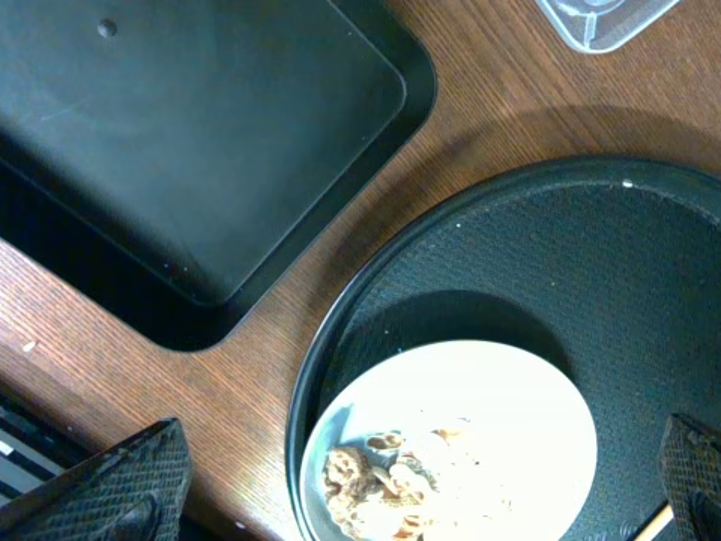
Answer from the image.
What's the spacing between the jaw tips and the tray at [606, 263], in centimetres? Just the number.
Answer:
23.4
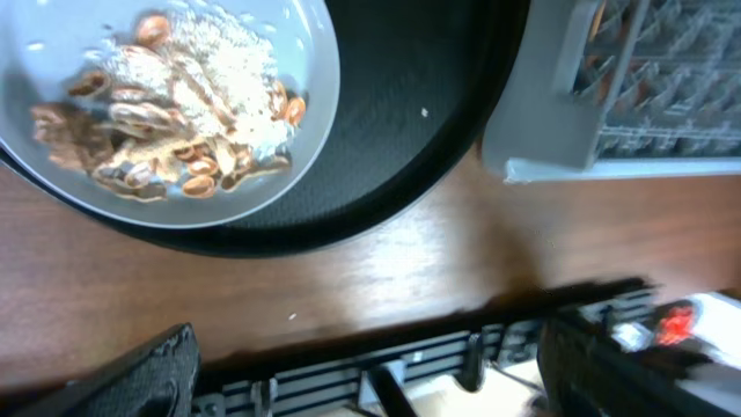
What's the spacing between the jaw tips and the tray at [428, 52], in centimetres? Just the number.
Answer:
25.0
